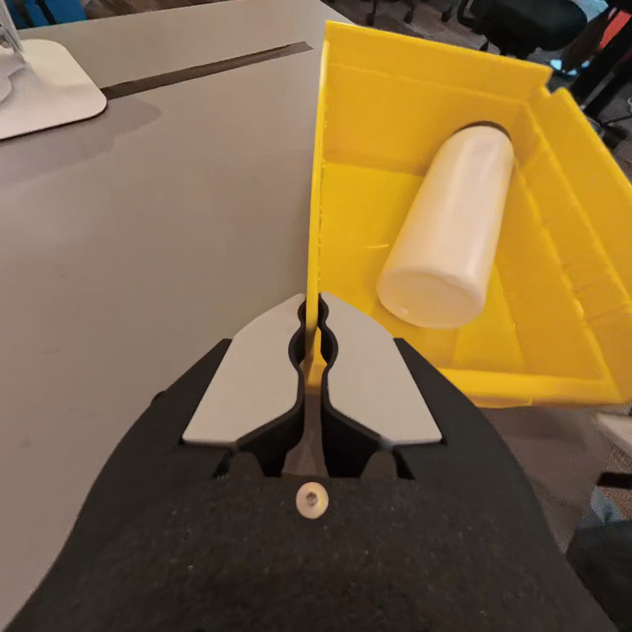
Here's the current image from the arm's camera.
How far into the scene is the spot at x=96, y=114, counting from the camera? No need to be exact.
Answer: Roughly 0.28 metres from the viewpoint.
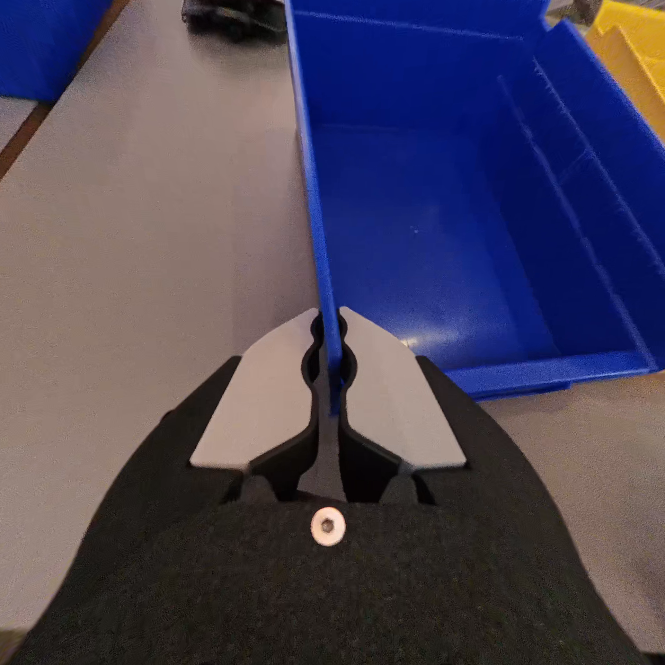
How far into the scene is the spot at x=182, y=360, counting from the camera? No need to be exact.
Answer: Roughly 0.18 metres from the viewpoint.
